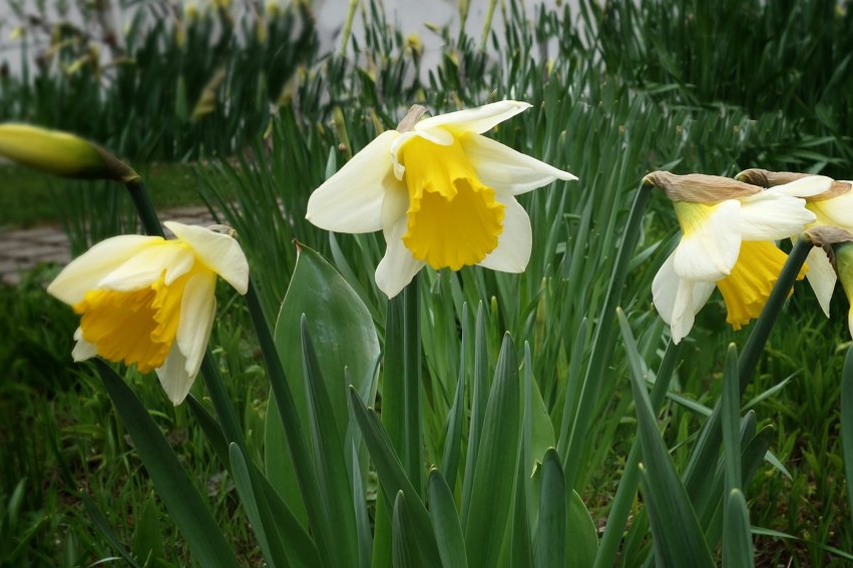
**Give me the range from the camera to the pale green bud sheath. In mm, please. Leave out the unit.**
389

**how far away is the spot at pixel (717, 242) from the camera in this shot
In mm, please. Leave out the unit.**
444

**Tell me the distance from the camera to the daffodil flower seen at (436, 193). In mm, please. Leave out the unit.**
475

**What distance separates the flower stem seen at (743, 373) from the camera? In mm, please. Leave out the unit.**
466

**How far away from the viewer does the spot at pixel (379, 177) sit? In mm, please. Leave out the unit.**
476

